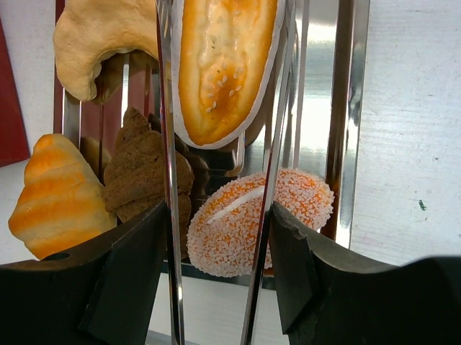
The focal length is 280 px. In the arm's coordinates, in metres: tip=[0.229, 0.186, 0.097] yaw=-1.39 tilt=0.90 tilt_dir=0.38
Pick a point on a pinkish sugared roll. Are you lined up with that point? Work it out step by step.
Pinkish sugared roll: pixel (230, 231)
Where the gripper would land if lowered vertically: (235, 201)
Gap right in the picture ≈ -0.001 m
Gap up in the picture ≈ -0.018 m
Picture right, in the arm's axes = (cos(yaw), sin(yaw)) = (cos(-1.39), sin(-1.39)) = (0.180, -0.984)
Picture up, in the arm's axes = (-sin(yaw), cos(yaw)) = (0.984, 0.180)
Move = gap right × picture right + gap up × picture up = -0.001 × (0.180, -0.984) + (-0.018) × (0.984, 0.180) = (-0.018, -0.002) m
New position = tip + move = (0.229, 0.186) + (-0.018, -0.002) = (0.211, 0.184) m
Distance to move = √((-0.018)² + (-0.002)²) = 0.018 m
Lined up (within 0.02 m)? 0.018 < 0.02, so yes
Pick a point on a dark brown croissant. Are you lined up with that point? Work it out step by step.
Dark brown croissant: pixel (140, 169)
Where the gripper would land if lowered vertically: (235, 201)
Gap right in the picture ≈ -0.067 m
Gap up in the picture ≈ 0.021 m
Picture right, in the arm's axes = (cos(yaw), sin(yaw)) = (cos(-1.39), sin(-1.39)) = (0.180, -0.984)
Picture up, in the arm's axes = (-sin(yaw), cos(yaw)) = (0.984, 0.180)
Move = gap right × picture right + gap up × picture up = -0.067 × (0.180, -0.984) + 0.021 × (0.984, 0.180) = (0.009, 0.070) m
New position = tip + move = (0.229, 0.186) + (0.009, 0.070) = (0.238, 0.256) m
Distance to move = √(0.009² + 0.070²) = 0.071 m
Lined up (within 0.02 m)? 0.071 ≥ 0.02, so no
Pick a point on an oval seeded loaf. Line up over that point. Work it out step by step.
Oval seeded loaf: pixel (220, 65)
Where the gripper would land if lowered vertically: (235, 201)
Gap right in the picture ≈ -0.006 m
Gap up in the picture ≈ 0.084 m
Picture right, in the arm's axes = (cos(yaw), sin(yaw)) = (cos(-1.39), sin(-1.39)) = (0.180, -0.984)
Picture up, in the arm's axes = (-sin(yaw), cos(yaw)) = (0.984, 0.180)
Move = gap right × picture right + gap up × picture up = -0.006 × (0.180, -0.984) + 0.084 × (0.984, 0.180) = (0.082, 0.021) m
New position = tip + move = (0.229, 0.186) + (0.082, 0.021) = (0.311, 0.207) m
Distance to move = √(0.082² + 0.021²) = 0.085 m
Lined up before moving (within 0.02 m)? 0.085 ≥ 0.02, so no
